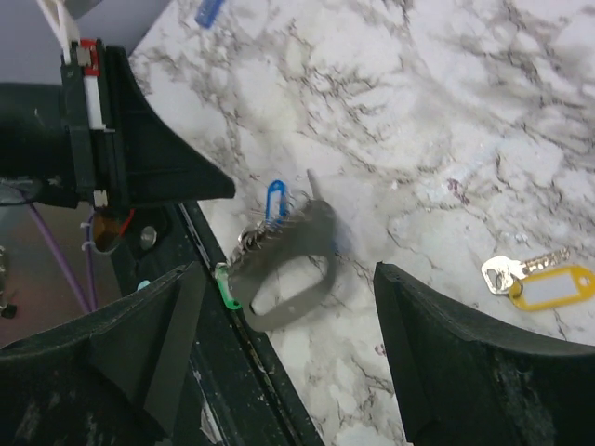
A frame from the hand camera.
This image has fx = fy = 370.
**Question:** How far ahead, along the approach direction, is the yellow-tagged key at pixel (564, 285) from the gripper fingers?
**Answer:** roughly 0.037 m

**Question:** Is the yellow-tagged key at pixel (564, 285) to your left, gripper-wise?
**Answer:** no

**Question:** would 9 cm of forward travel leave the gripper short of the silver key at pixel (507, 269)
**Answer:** no

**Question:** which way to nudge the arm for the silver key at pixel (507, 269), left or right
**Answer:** right

